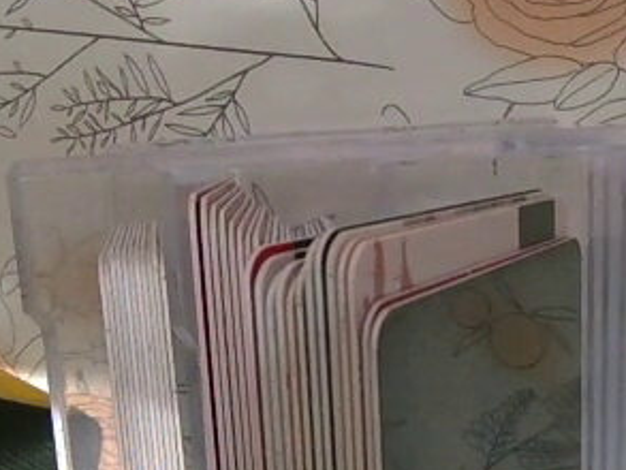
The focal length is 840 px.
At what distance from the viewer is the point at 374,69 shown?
15.1cm

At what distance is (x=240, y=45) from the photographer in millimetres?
162

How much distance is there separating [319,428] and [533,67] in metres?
0.08

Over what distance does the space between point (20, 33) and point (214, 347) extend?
12.3cm

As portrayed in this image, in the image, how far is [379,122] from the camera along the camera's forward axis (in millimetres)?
152

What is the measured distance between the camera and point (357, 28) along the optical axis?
0.499 feet

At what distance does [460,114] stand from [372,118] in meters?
0.02

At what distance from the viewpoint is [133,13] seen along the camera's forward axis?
17.2cm

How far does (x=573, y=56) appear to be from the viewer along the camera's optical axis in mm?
137

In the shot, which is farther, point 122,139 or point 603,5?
point 122,139

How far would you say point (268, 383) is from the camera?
0.273 feet

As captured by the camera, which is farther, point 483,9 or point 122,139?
point 122,139

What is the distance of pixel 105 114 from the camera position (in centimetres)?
17.7

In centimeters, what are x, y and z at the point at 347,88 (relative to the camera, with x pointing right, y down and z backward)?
(0.6, -2.6, -15.4)

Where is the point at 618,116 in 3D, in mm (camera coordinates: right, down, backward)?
(50, -19, -135)

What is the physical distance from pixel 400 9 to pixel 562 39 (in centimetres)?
2.9

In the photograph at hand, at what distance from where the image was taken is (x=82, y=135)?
7.11 inches

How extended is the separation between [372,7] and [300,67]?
17 mm

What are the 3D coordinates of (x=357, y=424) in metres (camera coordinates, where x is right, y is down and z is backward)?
(0.004, 0.019, -0.082)

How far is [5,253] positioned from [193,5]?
7.4 centimetres
